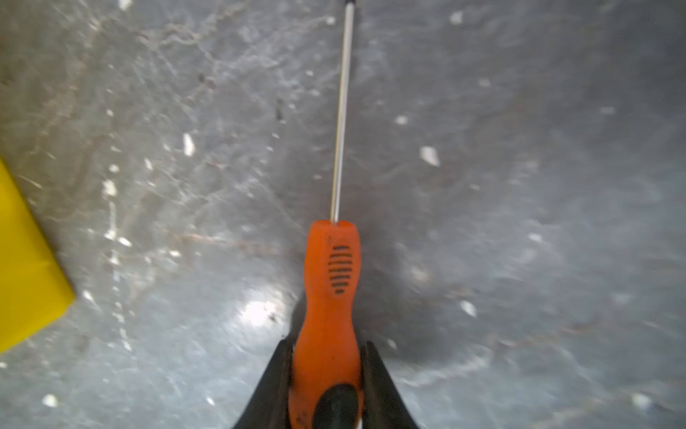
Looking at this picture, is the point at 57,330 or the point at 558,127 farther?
the point at 57,330

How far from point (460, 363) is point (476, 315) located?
0.02 meters

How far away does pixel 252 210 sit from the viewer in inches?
3.55

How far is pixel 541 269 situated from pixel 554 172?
3.3 centimetres

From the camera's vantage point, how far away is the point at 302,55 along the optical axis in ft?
0.25

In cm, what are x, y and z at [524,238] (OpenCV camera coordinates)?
(6.9, 0.8, 8.5)

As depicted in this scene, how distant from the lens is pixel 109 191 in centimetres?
9.3

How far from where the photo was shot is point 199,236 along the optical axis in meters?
0.09

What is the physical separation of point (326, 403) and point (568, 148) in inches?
4.21

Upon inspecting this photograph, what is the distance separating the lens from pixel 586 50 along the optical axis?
0.234 feet

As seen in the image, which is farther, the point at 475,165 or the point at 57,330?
the point at 57,330

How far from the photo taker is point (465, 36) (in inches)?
2.87

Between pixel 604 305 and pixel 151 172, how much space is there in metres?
0.17

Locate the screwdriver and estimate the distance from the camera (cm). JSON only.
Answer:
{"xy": [336, 267], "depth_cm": 7.7}

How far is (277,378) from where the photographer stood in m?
0.07

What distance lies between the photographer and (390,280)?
9.2 cm

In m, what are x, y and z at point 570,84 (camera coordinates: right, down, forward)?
(0.074, -0.037, 0.074)
